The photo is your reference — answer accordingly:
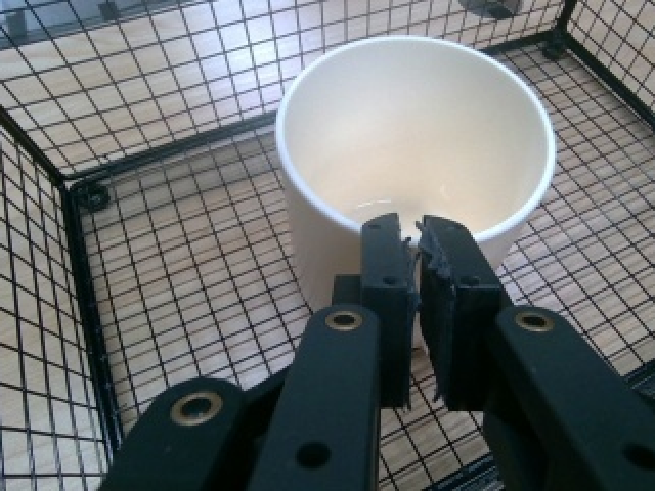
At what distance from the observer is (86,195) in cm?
23.8

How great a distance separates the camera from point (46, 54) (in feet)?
0.975

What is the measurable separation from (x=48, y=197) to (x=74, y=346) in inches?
3.09

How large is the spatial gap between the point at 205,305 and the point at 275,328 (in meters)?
0.034

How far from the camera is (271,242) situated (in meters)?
0.224

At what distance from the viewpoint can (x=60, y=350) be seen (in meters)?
0.201

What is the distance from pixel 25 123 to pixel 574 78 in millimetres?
332

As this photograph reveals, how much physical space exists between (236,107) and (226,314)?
0.130m

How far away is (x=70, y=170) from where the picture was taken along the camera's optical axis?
0.251 meters

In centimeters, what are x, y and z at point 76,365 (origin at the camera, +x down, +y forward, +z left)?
(5.1, 19.7, 10.6)

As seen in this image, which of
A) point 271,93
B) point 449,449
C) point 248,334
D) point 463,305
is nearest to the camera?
point 463,305

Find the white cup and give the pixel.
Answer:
[414,154]

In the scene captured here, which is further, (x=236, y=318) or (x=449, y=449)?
(x=236, y=318)

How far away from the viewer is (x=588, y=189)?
0.758 ft

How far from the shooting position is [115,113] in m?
0.271

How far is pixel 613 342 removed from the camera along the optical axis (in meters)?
0.190

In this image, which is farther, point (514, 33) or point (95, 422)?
point (514, 33)

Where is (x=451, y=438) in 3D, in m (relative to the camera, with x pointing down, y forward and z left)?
(0.078, 0.175, -0.050)
